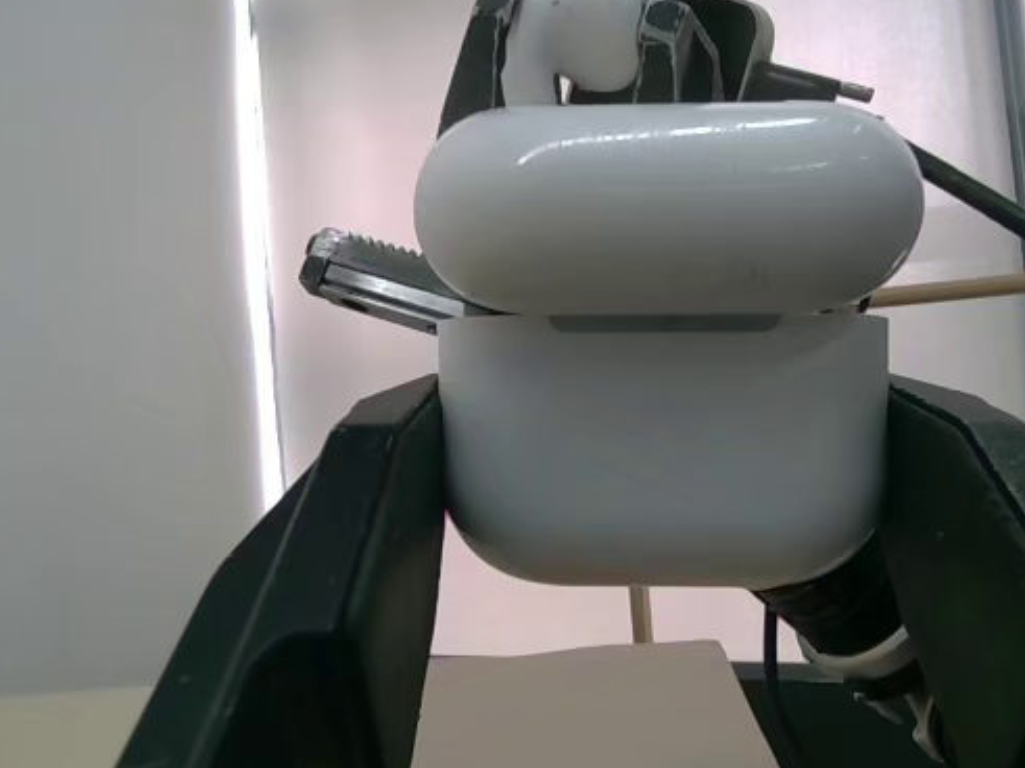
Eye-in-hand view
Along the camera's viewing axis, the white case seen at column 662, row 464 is 3 in out.
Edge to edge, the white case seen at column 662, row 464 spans 1 in.
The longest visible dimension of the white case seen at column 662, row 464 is 2 in.
